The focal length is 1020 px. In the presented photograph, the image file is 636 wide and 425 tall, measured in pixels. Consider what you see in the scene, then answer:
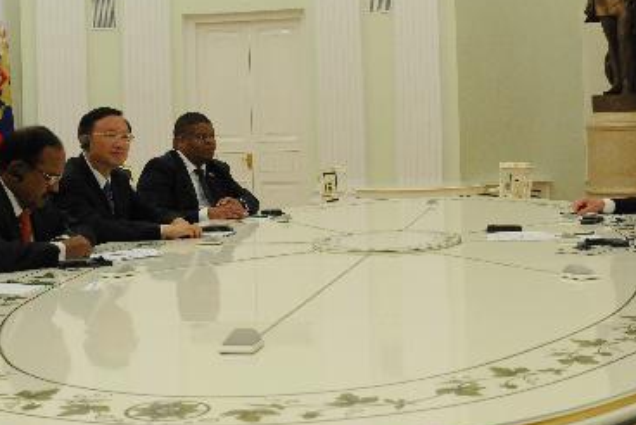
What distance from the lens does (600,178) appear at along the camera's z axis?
30.3ft

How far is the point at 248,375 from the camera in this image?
1817 mm

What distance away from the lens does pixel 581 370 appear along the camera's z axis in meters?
1.79

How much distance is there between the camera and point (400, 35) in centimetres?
1090

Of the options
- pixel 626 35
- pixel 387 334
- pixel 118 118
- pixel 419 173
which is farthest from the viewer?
pixel 419 173

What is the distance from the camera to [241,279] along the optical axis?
9.82 feet

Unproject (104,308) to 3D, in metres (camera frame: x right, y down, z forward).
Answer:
(-0.53, 0.24, 2.54)

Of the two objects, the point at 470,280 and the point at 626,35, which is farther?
the point at 626,35

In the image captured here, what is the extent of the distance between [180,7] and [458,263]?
8.98 m

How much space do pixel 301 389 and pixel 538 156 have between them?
1015 centimetres

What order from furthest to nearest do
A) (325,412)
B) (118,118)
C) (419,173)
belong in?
(419,173) > (118,118) > (325,412)

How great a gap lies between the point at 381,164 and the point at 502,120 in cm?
143

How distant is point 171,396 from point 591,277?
4.76 ft

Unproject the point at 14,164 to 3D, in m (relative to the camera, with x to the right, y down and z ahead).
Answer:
(-1.06, -0.17, 3.54)

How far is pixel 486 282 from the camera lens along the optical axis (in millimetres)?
2772

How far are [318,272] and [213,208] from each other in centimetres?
214

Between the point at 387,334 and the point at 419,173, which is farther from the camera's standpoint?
the point at 419,173

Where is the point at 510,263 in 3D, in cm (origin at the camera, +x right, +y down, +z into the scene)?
(58, 15, 312)

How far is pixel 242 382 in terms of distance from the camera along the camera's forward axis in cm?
177

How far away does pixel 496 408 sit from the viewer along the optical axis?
1570 millimetres

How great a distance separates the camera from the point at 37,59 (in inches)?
445

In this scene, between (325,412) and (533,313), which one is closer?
(325,412)

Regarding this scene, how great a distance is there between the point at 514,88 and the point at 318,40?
2.24 m
